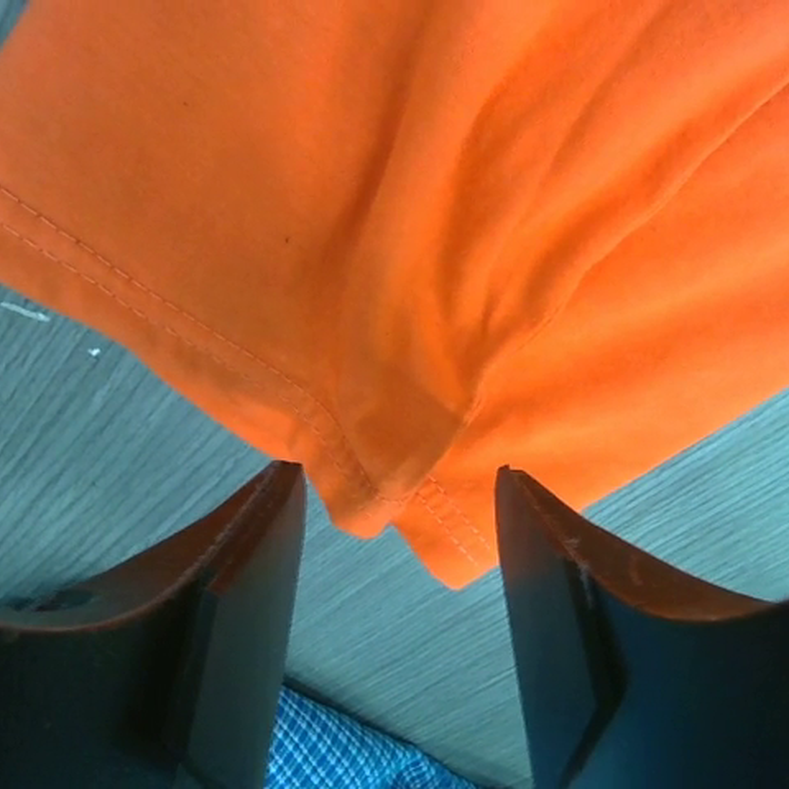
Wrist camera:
<question>How much left-right adjustment before the fingers are lined up with the orange t-shirt located at (x=462, y=198) (cm)? Number only. Count left as positive.</question>
<answer>-1.4</answer>
<question>How far is the orange t-shirt located at (x=462, y=198) beyond where the jaws currently end, along the gripper axis (cm)? Number only.</question>
<answer>3.3</answer>
